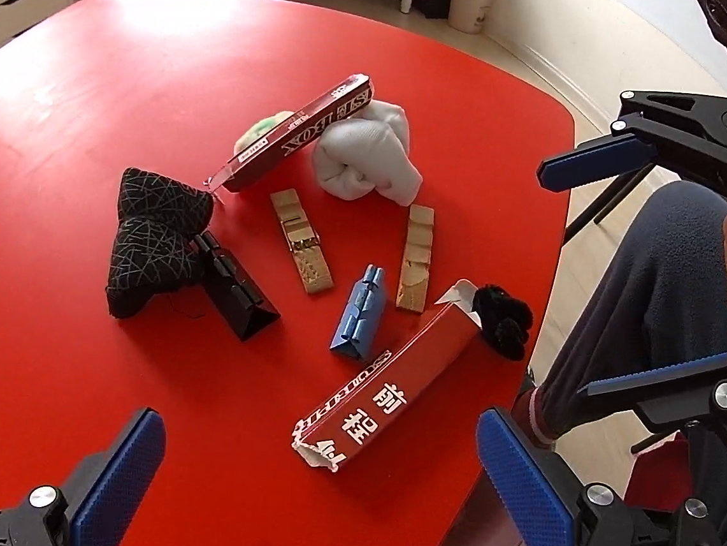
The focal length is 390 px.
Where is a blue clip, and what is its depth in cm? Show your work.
Pixel: (357, 326)
Edge pixels: (347, 356), (377, 267)
Span in the image = sqrt((377 - 347)^2 + (356 - 267)^2) = 94 px
Physical span: about 3.6 cm
Depth = focal length * physical span / span in the image = 390 * 3.6 / 94 = 14.9 cm
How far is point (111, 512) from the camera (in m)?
0.074
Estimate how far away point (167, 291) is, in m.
0.152
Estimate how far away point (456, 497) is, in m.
0.127
